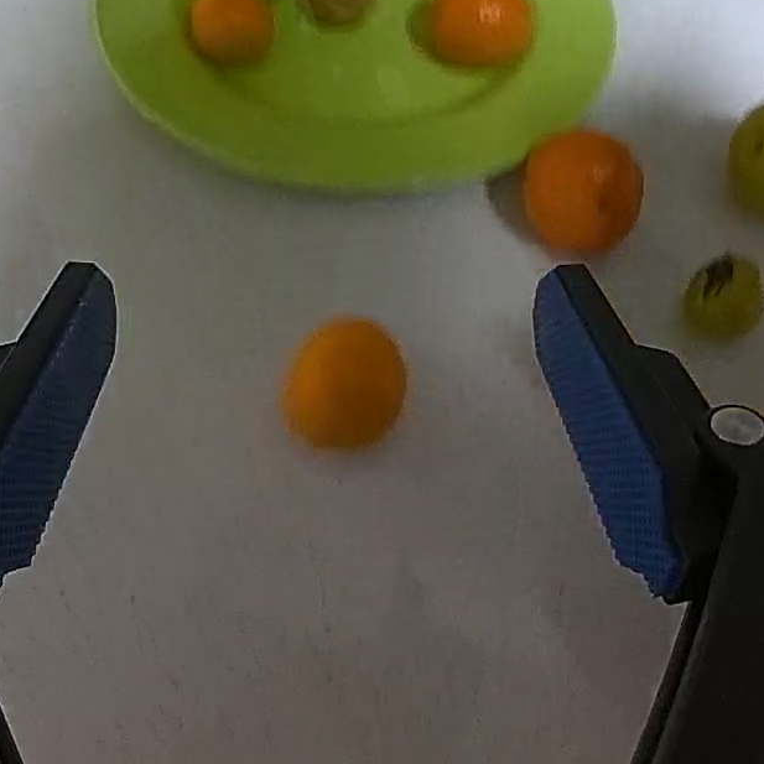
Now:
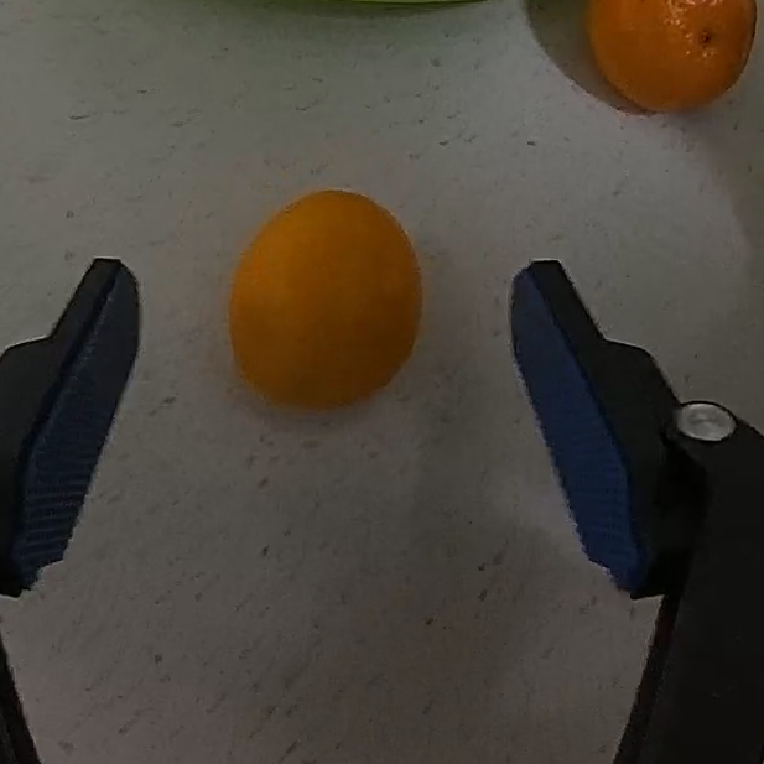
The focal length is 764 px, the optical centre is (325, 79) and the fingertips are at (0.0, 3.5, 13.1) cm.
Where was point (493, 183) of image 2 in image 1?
[461, 318]
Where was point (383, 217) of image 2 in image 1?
[382, 335]
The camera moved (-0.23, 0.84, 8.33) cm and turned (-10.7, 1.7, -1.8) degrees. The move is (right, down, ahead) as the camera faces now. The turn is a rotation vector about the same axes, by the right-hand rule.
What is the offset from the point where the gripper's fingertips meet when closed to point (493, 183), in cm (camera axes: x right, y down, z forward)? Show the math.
In image 1: (461, 318)
Lens distortion: small
Without the rotation = (461, 318) rotated by (10.7, -1.7, 1.8) degrees = (428, 171)
Parallax in x = 428 - 493 = -65 px
Pixels from centre = 428 - 325 = 103 px
Depth = (focal length * move right - pixels from centre * move ahead) / parallax = (764 * (-0.23) - 103 * 8.33) / (-65) = (-175.72 - 857.99) / (-65) = -1033.71 / (-65) = 15.9 cm
Right of the camera = (x - centre x) * depth / focal length = (493 - 325) * 15.9 / 764 = 3.5 cm
Down from the camera = (y - centre y) * depth / focal length = (183 - 79) * 15.9 / 764 = 2.2 cm
From the fingertips = (right, down, depth) - fingertips = (3.5, 2.2, 15.9) - (0.0, 3.5, 13.1) = (3.5, -1.3, 2.8) cm
If I closed now, would that point be between the fingertips? no
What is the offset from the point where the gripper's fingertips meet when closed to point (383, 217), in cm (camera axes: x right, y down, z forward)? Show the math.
In image 1: (382, 335)
Lens distortion: too large to triangulate
Depth by eye ≈ 13.0 cm
Right of the camera = (x - centre x) * depth / focal length = (383 - 325) * 13.0 / 764 = 1.0 cm
Down from the camera = (y - centre y) * depth / focal length = (217 - 79) * 13.0 / 764 = 2.3 cm
From the fingertips = (right, down, depth) - fingertips = (1.0, 2.3, 13.0) - (0.0, 3.5, 13.1) = (1.0, -1.2, -0.1) cm
If I closed now, would that point be between the fingertips? maybe
